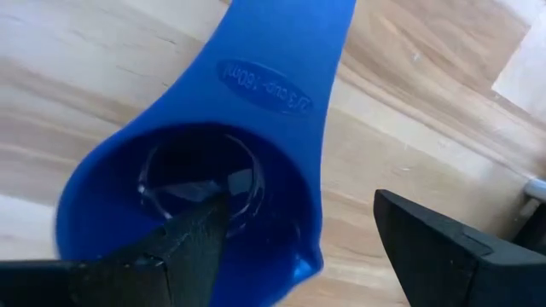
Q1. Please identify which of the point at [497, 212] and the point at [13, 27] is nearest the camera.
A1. That would be the point at [13, 27].

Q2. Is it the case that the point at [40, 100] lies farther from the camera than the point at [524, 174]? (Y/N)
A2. N

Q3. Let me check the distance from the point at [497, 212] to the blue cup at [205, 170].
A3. About 18 centimetres apart.

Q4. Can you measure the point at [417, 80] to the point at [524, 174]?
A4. My estimate is 10 centimetres.

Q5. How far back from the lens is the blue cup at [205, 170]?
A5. Its depth is about 12 centimetres.

